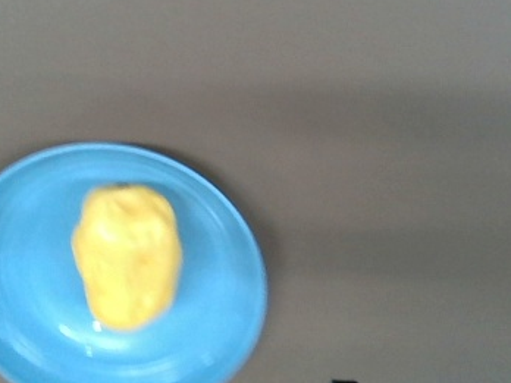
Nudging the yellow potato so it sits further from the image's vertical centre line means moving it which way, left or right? left
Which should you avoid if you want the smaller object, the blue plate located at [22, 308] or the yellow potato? the blue plate
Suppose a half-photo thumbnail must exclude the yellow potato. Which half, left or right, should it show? right
